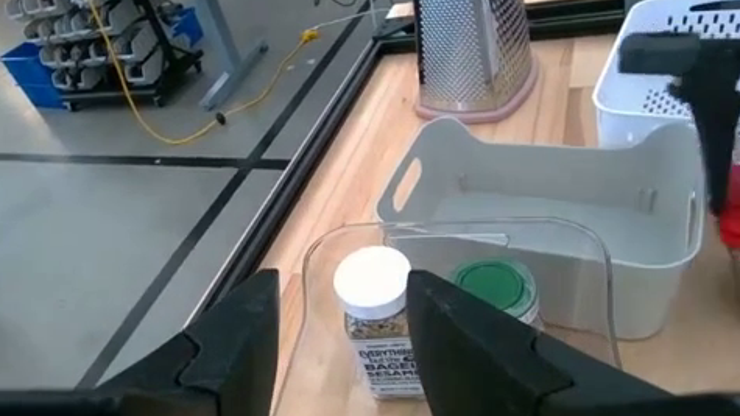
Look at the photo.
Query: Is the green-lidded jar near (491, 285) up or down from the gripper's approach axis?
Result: Down
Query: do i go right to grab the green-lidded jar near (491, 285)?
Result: Yep
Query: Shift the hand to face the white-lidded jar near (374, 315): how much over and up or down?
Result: 3 cm to the right, then 9 cm down
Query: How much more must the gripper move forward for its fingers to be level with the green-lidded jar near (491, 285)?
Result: 15 cm
